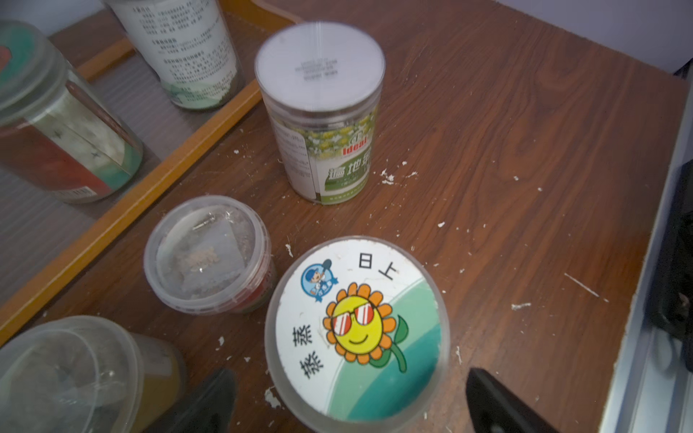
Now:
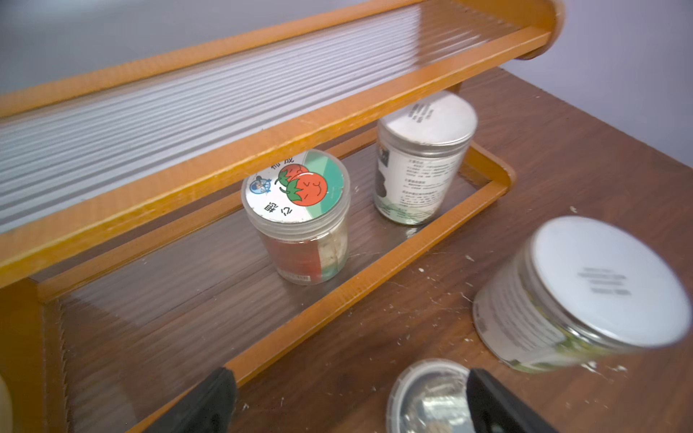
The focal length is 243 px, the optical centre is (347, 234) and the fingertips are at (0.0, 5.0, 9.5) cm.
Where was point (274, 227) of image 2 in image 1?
out of view
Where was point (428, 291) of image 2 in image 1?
[244, 168]
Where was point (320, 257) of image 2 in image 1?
[70, 154]
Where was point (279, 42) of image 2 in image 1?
out of view
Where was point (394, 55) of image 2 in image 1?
out of view
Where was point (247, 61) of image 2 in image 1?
out of view
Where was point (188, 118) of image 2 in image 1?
out of view
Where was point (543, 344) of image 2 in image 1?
[306, 158]
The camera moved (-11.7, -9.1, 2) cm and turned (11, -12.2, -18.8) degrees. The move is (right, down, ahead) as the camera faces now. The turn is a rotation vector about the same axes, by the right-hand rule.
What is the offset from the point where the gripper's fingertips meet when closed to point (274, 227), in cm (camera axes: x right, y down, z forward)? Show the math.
Match in image 1: out of view, so can't triangulate
Estimated depth ≈ 17.9 cm
Right of the camera = (x − centre x) × depth / focal length = (274 − 347) × 17.9 / 243 = -5.4 cm
Down from the camera = (y − centre y) × depth / focal length = (227 − 234) × 17.9 / 243 = -0.5 cm
From the fingertips = (right, down, depth) − fingertips = (-5.4, -0.5, 17.9) − (0.0, 5.0, 9.5) = (-5.4, -5.5, 8.4) cm
Would closing now pinch that exact spot? no
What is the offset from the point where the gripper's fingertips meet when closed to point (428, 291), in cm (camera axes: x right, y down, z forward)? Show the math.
Match in image 1: (244, 168)
Lens distortion: small
With the camera's turn undone = (244, 168) rotated by (-11, 12.2, 18.8) degrees = (319, 199)
Shift in x = 319 − 428 = -109 px
Pixels from centre = 319 − 347 = -28 px
Depth = (focal length × move right − pixels from centre × move ahead) / shift = (243 × (-11.7) − (-28) × 2) / (-109) = (-2843.1 − (-56)) / (-109) = -2787.1 / (-109) = 25.6 cm
Right of the camera ≈ 8.5 cm
Down from the camera ≈ 5.5 cm
From the fingertips = (right, down, depth) − fingertips = (8.5, 5.5, 25.6) − (0.0, 5.0, 9.5) = (8.5, 0.5, 16.1) cm
Would closing now pinch that exact spot? no
